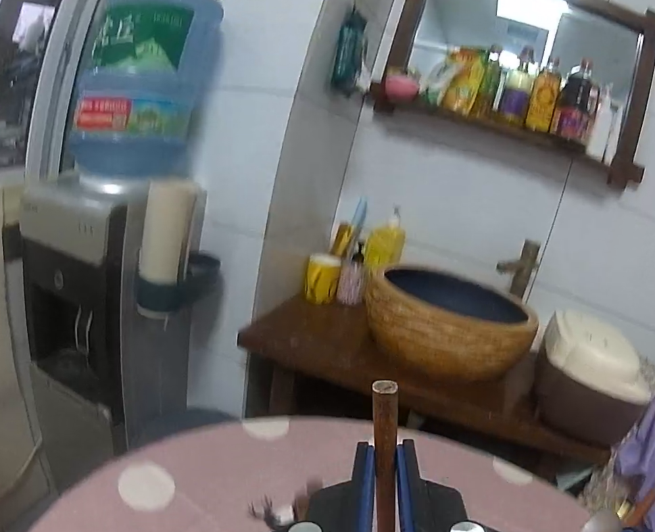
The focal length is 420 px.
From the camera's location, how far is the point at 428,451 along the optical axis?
1.806 feet

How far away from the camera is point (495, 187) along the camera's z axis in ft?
3.450

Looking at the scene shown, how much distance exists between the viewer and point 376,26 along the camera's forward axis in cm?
98.6

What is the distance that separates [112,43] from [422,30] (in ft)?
2.697

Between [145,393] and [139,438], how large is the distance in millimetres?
114

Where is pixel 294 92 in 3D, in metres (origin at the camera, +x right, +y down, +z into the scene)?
(-0.074, -0.350, 0.781)

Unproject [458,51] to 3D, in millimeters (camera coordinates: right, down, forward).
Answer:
(318, -589, 965)

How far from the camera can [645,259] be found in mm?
923

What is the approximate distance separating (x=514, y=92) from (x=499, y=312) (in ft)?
1.863

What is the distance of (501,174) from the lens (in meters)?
1.040

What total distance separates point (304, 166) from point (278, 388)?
0.492 meters

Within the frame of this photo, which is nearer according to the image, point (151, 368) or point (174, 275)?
point (174, 275)

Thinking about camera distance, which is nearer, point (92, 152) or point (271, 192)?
point (92, 152)

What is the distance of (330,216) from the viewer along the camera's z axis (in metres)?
1.182

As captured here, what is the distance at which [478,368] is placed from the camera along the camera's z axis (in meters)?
0.741

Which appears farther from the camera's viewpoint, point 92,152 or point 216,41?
point 216,41

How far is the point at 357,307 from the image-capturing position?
1.085m

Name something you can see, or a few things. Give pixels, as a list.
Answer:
- brown chopstick [384,502]
